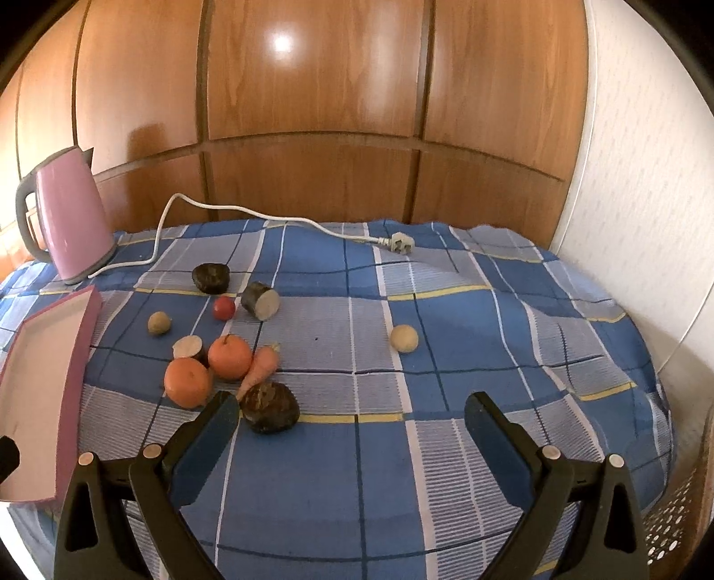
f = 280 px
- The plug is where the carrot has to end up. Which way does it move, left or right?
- Right
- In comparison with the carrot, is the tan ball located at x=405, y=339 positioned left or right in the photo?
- Right
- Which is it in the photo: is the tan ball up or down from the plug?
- Down
